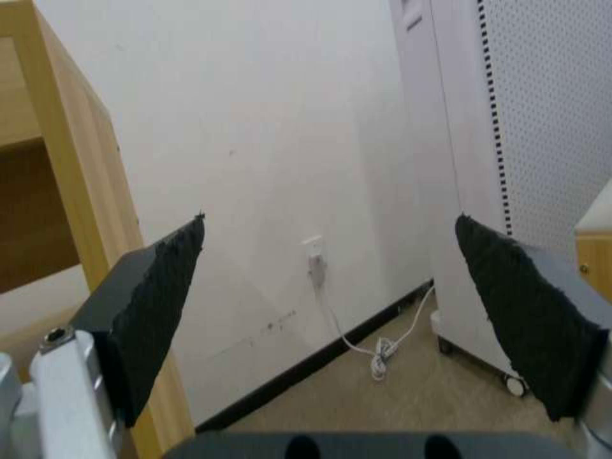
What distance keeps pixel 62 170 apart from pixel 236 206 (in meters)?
0.750

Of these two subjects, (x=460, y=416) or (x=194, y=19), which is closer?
(x=460, y=416)

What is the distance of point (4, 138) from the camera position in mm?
295

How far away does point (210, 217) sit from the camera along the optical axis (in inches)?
40.11

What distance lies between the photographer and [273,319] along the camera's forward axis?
1110mm

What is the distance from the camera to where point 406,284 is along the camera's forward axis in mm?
1350

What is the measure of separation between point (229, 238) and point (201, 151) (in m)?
0.234

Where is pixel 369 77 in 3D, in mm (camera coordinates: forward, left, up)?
(1254, -254, 462)

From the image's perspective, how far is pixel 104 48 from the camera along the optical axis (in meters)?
0.892

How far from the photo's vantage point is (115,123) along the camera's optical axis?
2.967 ft

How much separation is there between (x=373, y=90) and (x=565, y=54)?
0.638 metres

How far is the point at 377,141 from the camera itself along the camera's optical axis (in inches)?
50.12

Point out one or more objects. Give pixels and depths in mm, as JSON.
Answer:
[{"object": "white wall", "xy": [287, 128], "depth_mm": 1121}]

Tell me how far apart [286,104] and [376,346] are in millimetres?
764

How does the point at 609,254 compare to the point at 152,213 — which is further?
the point at 152,213

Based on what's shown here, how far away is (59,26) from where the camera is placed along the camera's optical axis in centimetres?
84.7

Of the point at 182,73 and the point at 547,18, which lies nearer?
the point at 547,18

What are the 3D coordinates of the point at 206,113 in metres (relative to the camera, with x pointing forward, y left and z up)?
(1.010, 0.332, 0.283)
